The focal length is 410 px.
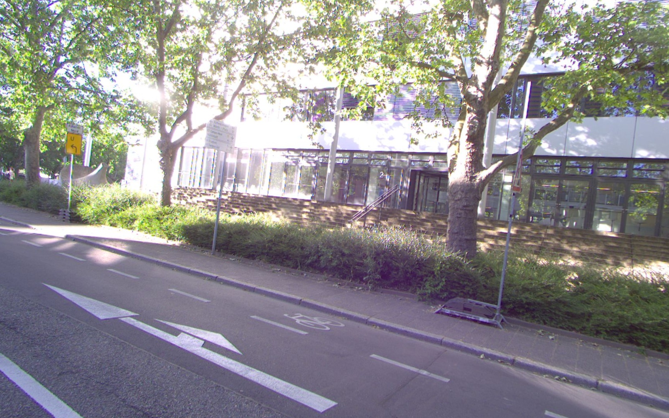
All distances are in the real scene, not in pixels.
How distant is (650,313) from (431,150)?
1574 cm

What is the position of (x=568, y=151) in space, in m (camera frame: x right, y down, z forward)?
(10.52, -2.48, 18.47)

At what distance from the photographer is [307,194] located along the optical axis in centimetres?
3108

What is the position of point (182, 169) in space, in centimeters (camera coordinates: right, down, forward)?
(-1230, -307, 3323)

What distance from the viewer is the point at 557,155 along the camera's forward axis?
18678 millimetres

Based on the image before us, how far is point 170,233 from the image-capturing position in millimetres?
12765

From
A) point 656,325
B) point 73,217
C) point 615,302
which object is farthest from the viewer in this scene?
point 73,217

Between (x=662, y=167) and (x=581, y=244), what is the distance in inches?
441

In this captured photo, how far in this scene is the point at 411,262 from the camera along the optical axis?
27.8 feet

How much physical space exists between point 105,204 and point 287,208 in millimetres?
8076

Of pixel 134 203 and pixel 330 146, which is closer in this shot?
pixel 134 203

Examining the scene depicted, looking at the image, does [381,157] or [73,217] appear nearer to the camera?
[73,217]

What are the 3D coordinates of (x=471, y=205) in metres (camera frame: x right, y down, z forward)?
(2.86, -0.07, 8.54)

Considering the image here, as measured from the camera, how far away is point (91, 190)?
18.0m

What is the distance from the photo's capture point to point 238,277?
28.9ft

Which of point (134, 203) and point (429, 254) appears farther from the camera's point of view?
point (134, 203)

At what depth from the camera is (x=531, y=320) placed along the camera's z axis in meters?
7.30

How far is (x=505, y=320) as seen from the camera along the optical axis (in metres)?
7.33

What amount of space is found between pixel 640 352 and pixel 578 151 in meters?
14.1

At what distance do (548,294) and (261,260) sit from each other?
21.9 feet

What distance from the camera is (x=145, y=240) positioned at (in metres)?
12.7

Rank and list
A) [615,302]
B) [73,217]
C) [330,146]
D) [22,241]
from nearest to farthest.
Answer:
[615,302] < [22,241] < [73,217] < [330,146]

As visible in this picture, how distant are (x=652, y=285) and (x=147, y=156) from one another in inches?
1148
